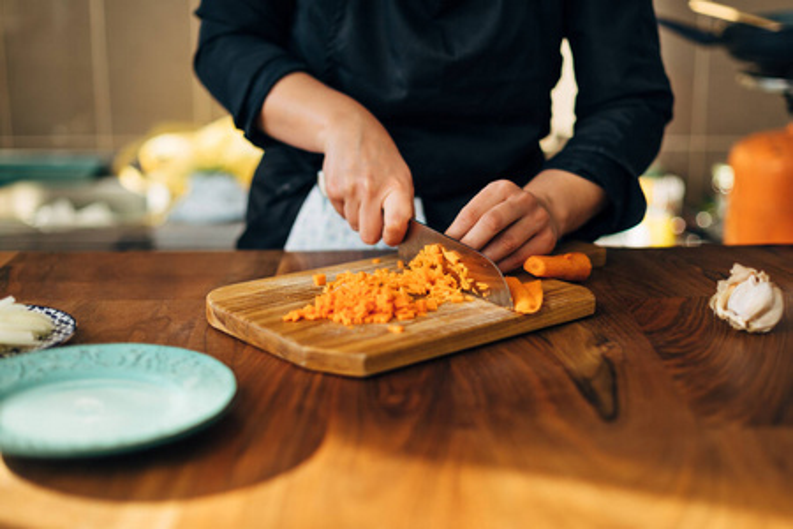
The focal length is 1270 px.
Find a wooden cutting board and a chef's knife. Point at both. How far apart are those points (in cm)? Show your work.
Wooden cutting board: pixel (376, 341), depth ≈ 103.0 cm
Chef's knife: pixel (466, 256), depth ≈ 116.8 cm
Offset across the image ≈ 10.6 cm
Depth offset = 116.8 - 103.0 = 13.8 cm
Total distance = √(offset across the image² + depth offset²) = √(10.6² + 13.8²) = 17.4 cm
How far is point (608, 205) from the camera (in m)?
1.401
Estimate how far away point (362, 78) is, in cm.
142.1
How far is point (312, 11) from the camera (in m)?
1.441
